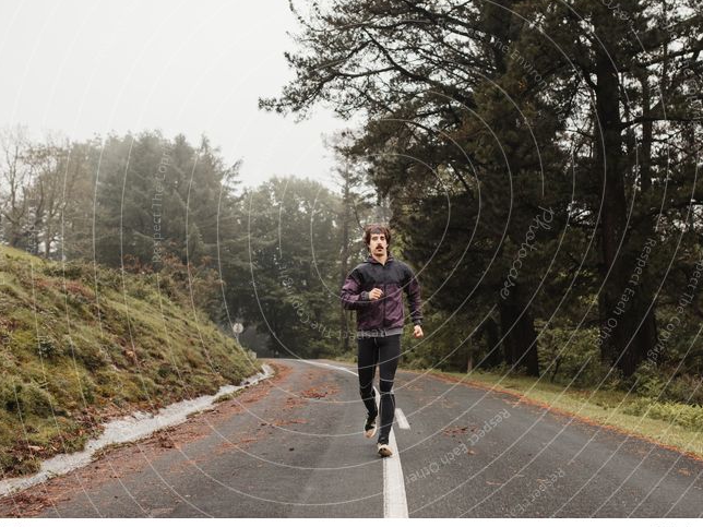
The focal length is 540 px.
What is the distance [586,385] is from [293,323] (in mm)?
41170

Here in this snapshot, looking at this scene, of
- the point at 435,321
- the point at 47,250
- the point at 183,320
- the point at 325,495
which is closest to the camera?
the point at 325,495

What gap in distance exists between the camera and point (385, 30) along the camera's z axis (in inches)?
768

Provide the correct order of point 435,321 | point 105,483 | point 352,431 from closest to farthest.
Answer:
point 105,483 < point 352,431 < point 435,321

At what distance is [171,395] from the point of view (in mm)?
12071

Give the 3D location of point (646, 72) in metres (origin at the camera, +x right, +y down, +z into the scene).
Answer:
(8.03, -5.19, 14.29)

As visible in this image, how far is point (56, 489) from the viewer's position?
525 centimetres

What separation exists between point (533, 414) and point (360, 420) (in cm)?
353

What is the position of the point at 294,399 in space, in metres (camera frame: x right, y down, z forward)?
(-1.32, 3.17, 12.82)

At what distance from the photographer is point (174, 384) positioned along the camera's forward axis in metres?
12.8

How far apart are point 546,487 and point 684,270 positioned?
564 inches

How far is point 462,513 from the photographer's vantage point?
4034mm

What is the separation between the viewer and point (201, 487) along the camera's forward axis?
16.0 ft

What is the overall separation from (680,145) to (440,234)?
851cm

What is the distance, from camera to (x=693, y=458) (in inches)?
248

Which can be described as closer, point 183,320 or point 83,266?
point 83,266

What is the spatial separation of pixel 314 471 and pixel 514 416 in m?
5.61

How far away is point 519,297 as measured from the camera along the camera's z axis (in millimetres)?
19971

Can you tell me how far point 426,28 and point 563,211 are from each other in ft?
28.3

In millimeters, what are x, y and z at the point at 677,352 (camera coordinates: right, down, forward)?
(14283, 3920, 23174)

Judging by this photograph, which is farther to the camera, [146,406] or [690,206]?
[690,206]

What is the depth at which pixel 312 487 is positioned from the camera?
15.6 feet
